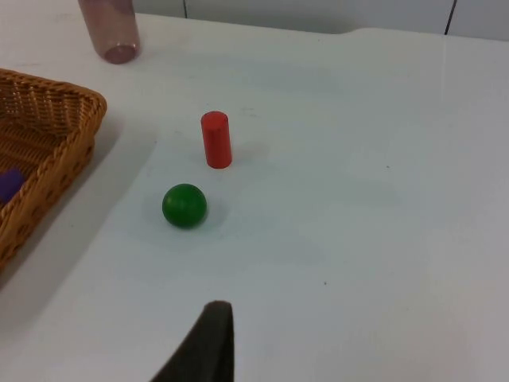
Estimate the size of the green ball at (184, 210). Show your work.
Real span ≈ 4.4 cm
Opposite edges: (184, 184), (184, 228)
Apparent span = 228 − 184 = 44 px
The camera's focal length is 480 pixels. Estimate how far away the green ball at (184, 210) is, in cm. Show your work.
Distance = focal length × real span ÷ apparent span = 480 × 4.4 ÷ 44 = 48.0 cm
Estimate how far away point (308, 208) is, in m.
0.506
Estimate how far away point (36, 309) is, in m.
0.441
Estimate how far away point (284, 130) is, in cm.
58.8
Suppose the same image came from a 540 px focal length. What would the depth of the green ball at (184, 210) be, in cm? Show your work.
Distance = focal length × real span ÷ apparent span = 540 × 4.4 ÷ 44 = 54.0 cm
